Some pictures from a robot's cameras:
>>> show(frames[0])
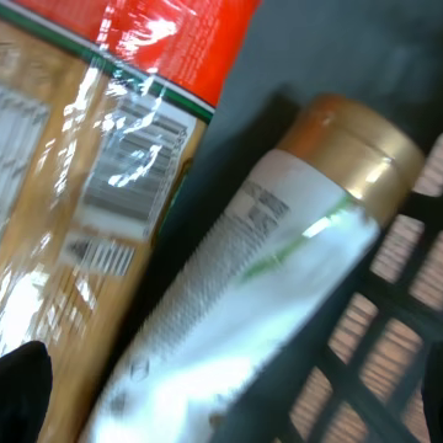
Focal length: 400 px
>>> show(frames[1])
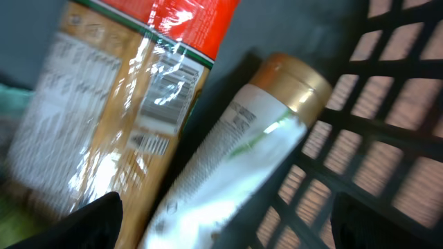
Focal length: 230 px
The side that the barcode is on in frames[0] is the left.
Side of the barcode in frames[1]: left.
